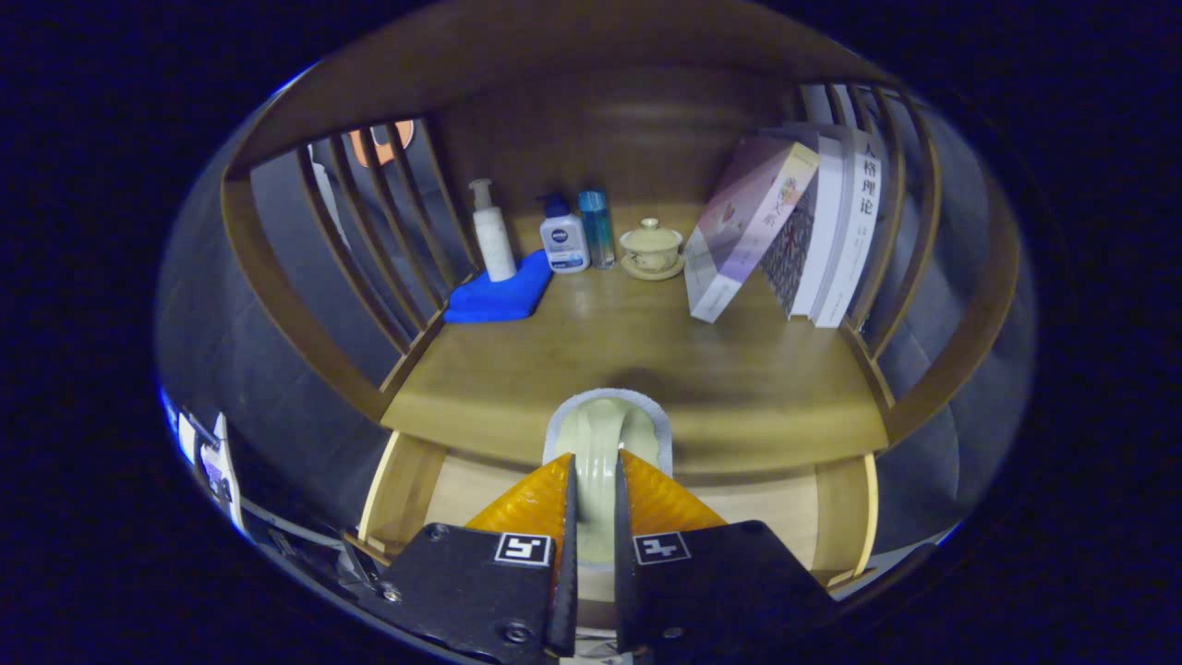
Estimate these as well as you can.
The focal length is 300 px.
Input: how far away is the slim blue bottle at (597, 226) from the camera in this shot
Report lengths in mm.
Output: Approximately 379 millimetres
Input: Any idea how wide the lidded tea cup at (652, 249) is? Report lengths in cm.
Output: Approximately 7.3 centimetres
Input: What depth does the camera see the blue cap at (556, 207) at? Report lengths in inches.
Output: Approximately 14.2 inches
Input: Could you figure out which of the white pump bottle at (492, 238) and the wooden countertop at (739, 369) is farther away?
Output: The white pump bottle
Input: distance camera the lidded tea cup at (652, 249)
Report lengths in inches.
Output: Approximately 13.6 inches
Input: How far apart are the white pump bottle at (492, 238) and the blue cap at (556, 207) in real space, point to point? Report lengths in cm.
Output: Approximately 11.0 centimetres
